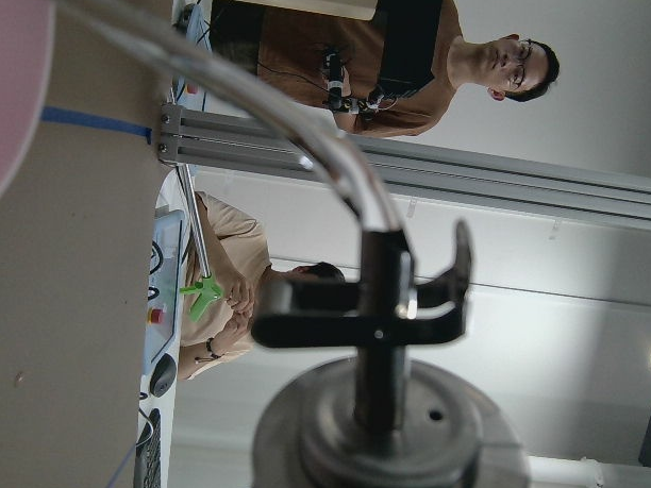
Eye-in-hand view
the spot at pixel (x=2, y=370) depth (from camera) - 31 centimetres.
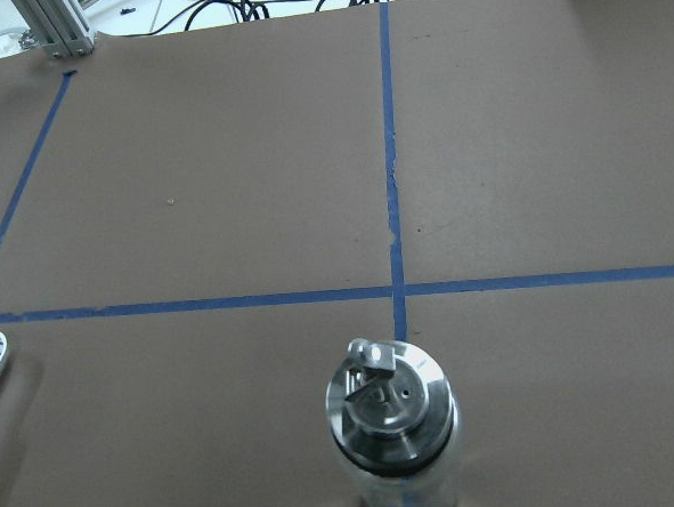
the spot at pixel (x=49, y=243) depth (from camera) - 51 centimetres.
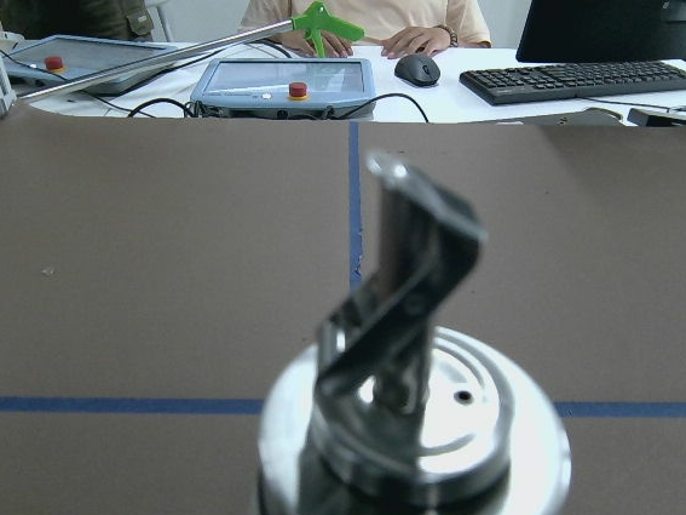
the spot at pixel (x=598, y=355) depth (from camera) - 34 centimetres.
